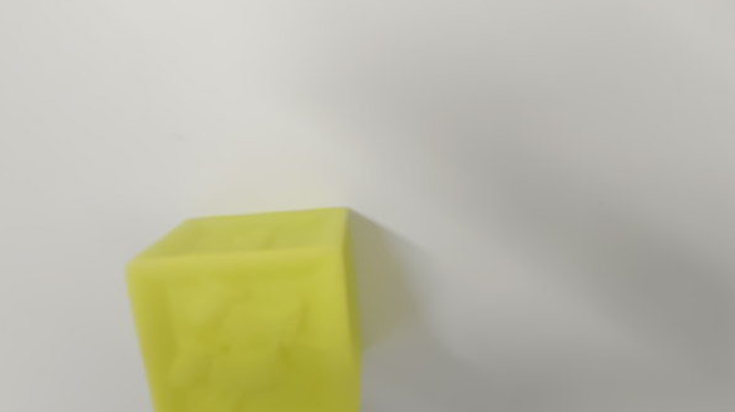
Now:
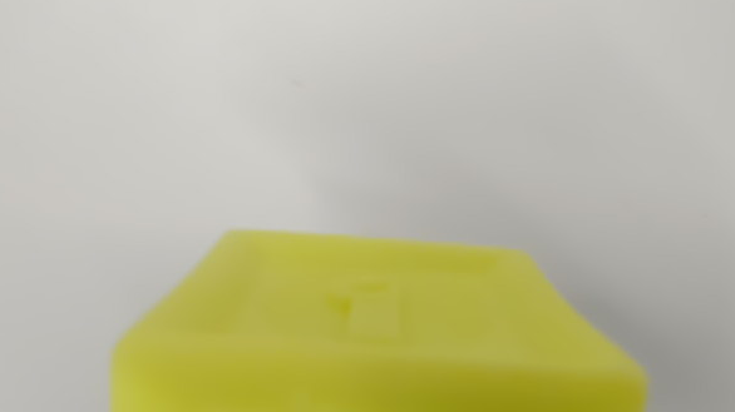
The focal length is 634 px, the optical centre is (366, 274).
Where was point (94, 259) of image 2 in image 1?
[23, 331]
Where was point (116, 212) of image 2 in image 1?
[34, 284]
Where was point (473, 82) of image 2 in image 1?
[345, 111]
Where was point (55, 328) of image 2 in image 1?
[2, 399]
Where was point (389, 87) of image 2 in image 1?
[265, 128]
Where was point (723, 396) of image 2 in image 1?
[653, 374]
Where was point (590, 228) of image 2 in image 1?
[487, 233]
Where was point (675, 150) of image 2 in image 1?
[556, 146]
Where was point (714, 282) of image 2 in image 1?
[621, 266]
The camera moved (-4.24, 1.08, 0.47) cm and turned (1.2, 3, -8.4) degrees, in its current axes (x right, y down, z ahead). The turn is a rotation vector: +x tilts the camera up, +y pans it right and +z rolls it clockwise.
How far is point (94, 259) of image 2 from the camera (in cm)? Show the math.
In image 1: (23, 331)
Lens distortion: small
Corrected for the turn = (23, 331) rotated by (-1.2, -3, 8.4) degrees = (-27, 291)
Shift in x = -27 − 94 = -121 px
Pixels from centre = -27 − 366 = -393 px
Depth = (focal length × move right − pixels from centre × move ahead) ÷ shift = (634 × (-4.24) − (-393) × 0.47) ÷ (-121) = (-2688.16 − (-184.71)) ÷ (-121) = -2503.45 ÷ (-121) = 20.7 cm
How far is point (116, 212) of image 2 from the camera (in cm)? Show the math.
In image 1: (34, 284)
Lens distortion: small
Corrected for the turn = (34, 284) rotated by (-1.2, -3, 8.4) degrees = (-8, 245)
Shift in x = -8 − 116 = -124 px
Pixels from centre = -8 − 366 = -374 px
Depth = (focal length × move right − pixels from centre × move ahead) ÷ shift = (634 × (-4.24) − (-374) × 0.47) ÷ (-124) = (-2688.16 − (-175.78)) ÷ (-124) = -2512.38 ÷ (-124) = 20.3 cm
